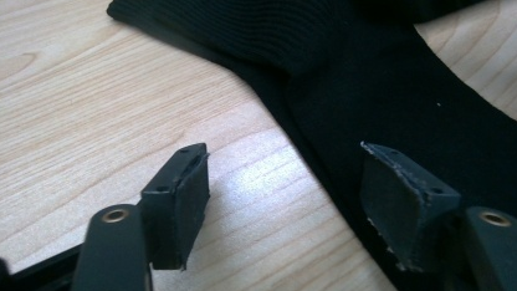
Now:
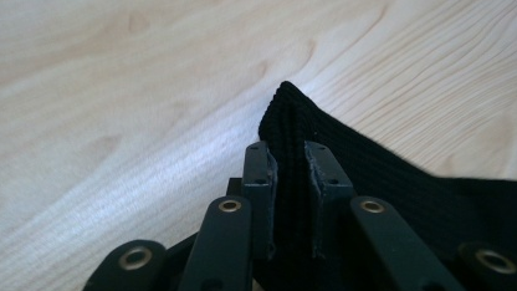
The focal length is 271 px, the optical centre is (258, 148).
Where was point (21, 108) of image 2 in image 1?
[62, 10]
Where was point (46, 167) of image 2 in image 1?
[73, 39]
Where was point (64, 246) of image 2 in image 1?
[78, 79]
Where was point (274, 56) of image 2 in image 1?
out of view
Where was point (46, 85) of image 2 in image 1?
out of view
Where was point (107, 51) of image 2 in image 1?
out of view
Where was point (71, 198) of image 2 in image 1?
[87, 54]
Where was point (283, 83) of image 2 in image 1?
out of view
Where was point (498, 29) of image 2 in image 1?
out of view
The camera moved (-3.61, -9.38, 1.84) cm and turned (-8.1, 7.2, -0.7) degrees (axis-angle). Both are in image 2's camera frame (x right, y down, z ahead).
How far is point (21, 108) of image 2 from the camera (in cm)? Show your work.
Match in image 1: (62, 10)
Lens distortion: small
Corrected for the turn = (62, 10) rotated by (8.1, -7.2, 0.7) degrees = (-17, -66)
Disparity in y = -66 − 108 = -174 px
Pixels from centre = -66 − 148 = -214 px
Depth = (focal length × move down − pixels from centre × move ahead) / disparity = (271 × (-9.38) − (-214) × 1.84) / (-174) = (-2541.98 − (-393.76)) / (-174) = -2148.22 / (-174) = 12.3 cm
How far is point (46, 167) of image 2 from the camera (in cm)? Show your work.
Match in image 1: (73, 39)
Lens distortion: small
Corrected for the turn = (73, 39) rotated by (8.1, -7.2, 0.7) degrees = (2, -27)
Disparity in y = -27 − 167 = -194 px
Pixels from centre = -27 − 148 = -175 px
Depth = (focal length × move down − pixels from centre × move ahead) / disparity = (271 × (-9.38) − (-175) × 1.84) / (-194) = (-2541.98 − (-322)) / (-194) = -2219.98 / (-194) = 11.4 cm
